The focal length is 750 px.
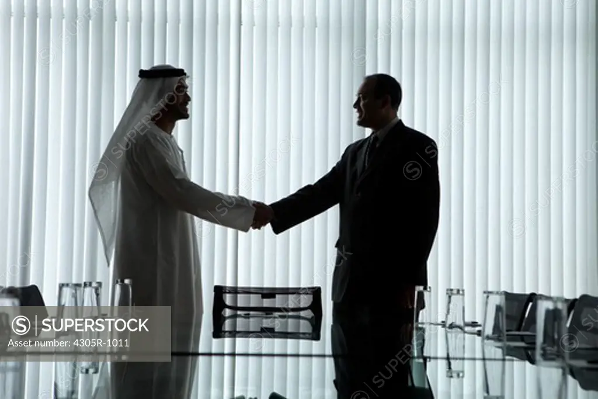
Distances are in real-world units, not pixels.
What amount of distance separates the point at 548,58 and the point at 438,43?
0.73 meters

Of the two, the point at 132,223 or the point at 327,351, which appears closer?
the point at 327,351

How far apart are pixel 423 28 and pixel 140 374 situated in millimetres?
3850

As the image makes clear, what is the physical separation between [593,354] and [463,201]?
285 cm

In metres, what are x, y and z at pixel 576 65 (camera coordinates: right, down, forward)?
(1.80, -0.87, 4.84)

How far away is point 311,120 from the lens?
465 cm

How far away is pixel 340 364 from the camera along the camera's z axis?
148 centimetres

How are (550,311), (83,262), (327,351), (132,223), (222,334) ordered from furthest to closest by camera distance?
(83,262)
(132,223)
(222,334)
(327,351)
(550,311)

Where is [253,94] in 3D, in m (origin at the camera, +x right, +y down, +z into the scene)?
(-0.28, -0.65, 4.62)

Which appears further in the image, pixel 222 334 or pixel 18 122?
pixel 18 122

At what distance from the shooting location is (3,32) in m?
4.62

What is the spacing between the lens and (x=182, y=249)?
316cm

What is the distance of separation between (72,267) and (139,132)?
63.7 inches

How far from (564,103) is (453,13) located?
92 cm

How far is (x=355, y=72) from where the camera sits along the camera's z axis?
15.3 ft

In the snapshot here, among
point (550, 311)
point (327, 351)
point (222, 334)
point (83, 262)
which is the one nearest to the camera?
point (550, 311)

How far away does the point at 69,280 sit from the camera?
4605mm

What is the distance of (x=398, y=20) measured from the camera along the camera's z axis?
4730 millimetres

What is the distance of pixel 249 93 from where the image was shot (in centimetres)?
462

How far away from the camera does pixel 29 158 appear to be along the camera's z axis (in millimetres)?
4590

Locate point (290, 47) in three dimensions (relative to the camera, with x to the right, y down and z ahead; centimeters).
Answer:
(-5, -95, 466)

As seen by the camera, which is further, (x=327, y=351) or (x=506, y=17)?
(x=506, y=17)

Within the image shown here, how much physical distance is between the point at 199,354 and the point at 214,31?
10.7 ft
